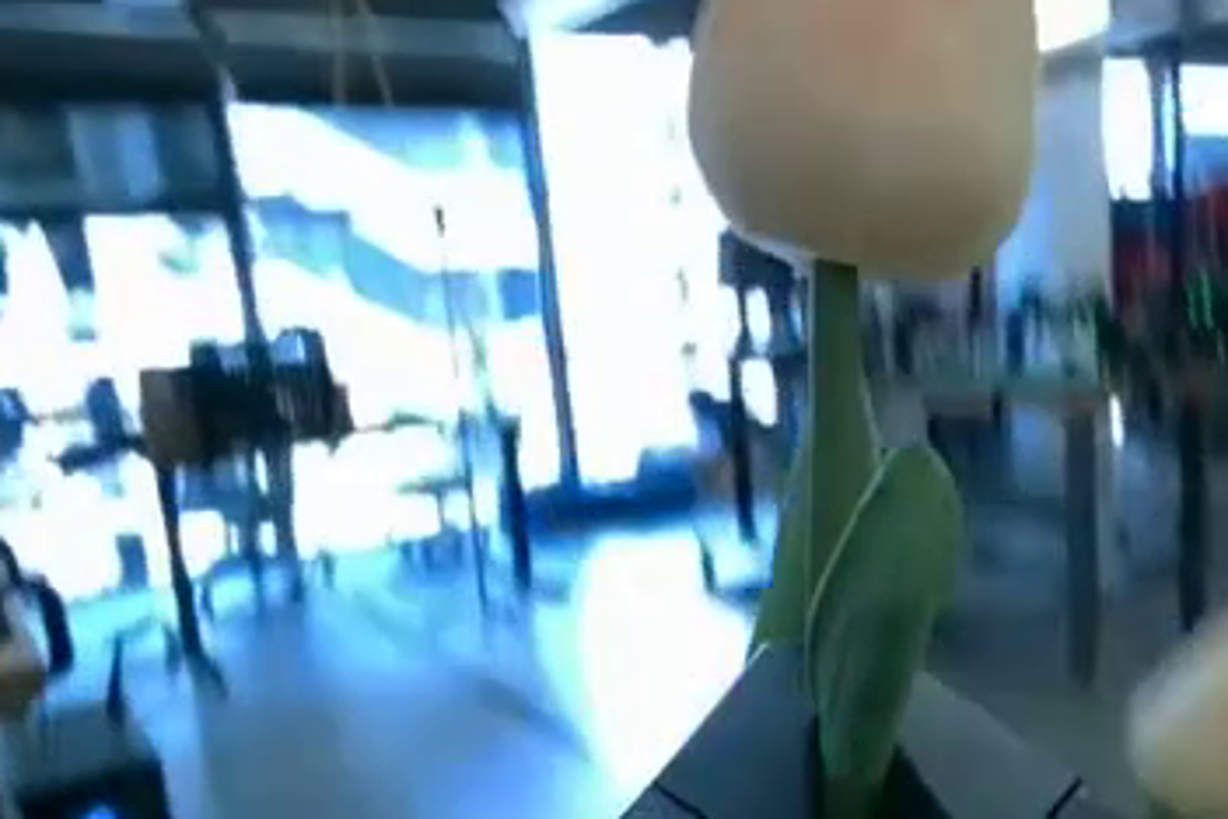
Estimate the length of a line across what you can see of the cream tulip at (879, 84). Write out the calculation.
True size ~ 2.8 cm
Edges: (690, 84), (1037, 84)
Size in the image = 1037 - 690 = 347 px
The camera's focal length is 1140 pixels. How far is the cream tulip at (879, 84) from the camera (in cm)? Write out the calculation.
Depth = focal length * true size / size in the image = 1140 * 2.8 / 347 = 9.2 cm
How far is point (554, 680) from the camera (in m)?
3.657
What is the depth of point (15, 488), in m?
4.099
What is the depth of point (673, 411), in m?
5.569
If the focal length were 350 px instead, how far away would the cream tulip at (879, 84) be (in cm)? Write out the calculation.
Depth = focal length * true size / size in the image = 350 * 2.8 / 347 = 2.8 cm
